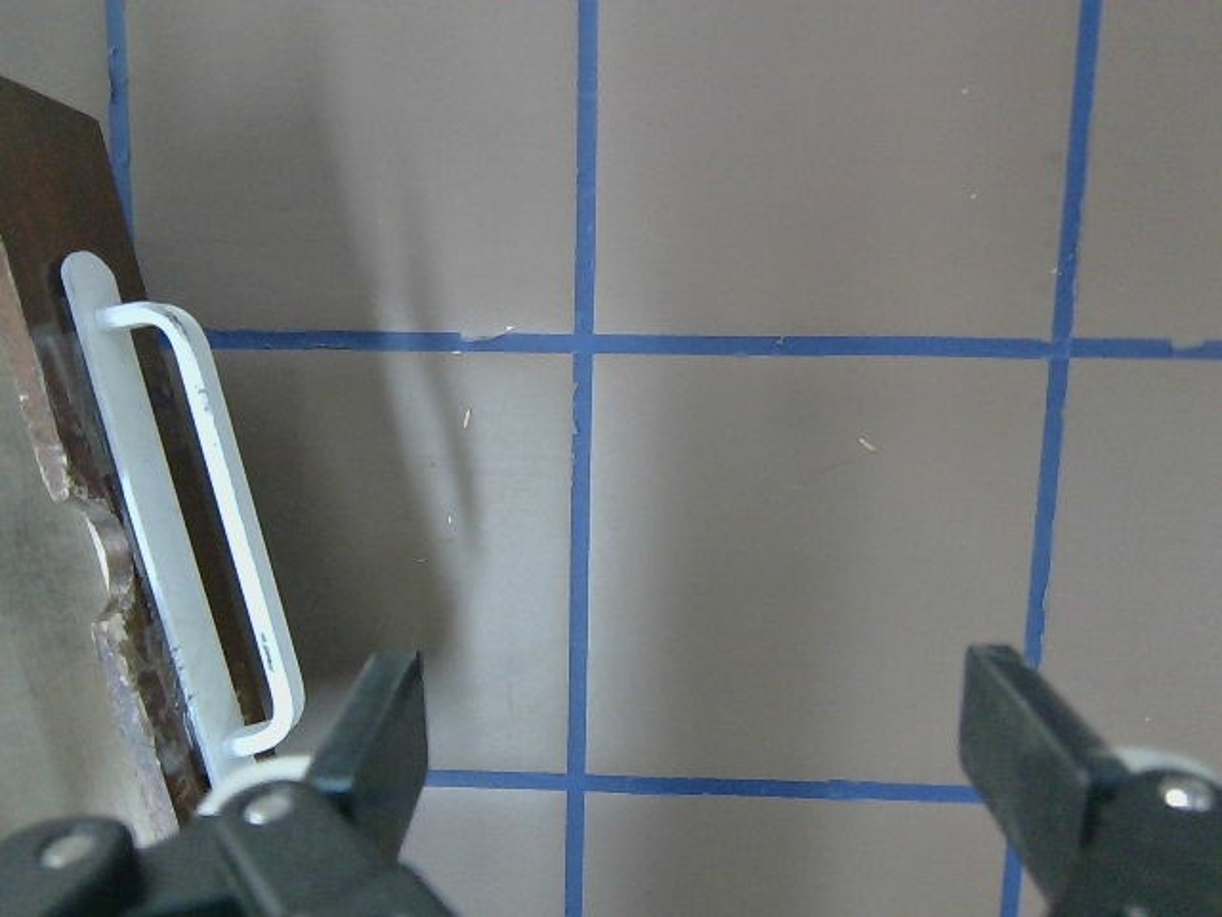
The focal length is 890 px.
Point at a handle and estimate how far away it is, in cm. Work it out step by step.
Location: (104, 316)
Edges: (133, 302), (259, 751)
Apparent span = √((259 - 133)² + (751 - 302)²) = 466 px
True span ≈ 16.5 cm
Depth = focal length · true span / apparent span = 890 · 16.5 / 466 = 31.5 cm
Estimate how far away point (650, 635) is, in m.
0.47
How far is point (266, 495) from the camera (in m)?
0.47
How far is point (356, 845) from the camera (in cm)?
9.4
